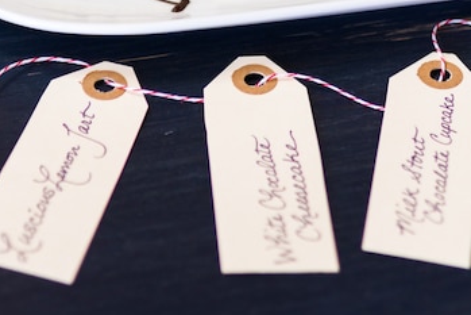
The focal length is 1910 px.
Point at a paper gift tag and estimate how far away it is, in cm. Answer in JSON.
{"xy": [58, 176], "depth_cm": 64.6}
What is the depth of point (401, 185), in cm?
64.7
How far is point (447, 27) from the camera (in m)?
0.72
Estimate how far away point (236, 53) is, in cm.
70.0
